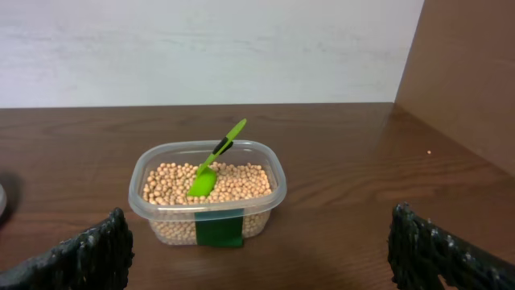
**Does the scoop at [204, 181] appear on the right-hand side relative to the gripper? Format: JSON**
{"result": false}

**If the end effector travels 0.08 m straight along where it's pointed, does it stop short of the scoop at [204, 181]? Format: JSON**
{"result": true}

